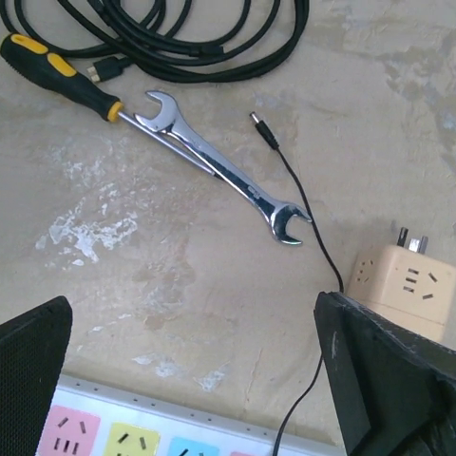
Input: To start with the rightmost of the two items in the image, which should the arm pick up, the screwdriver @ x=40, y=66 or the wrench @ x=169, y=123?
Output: The wrench.
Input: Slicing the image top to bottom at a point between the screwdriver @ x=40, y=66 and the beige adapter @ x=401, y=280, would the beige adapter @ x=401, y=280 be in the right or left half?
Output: Right.
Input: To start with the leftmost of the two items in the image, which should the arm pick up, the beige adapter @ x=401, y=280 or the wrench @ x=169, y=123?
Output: The wrench.
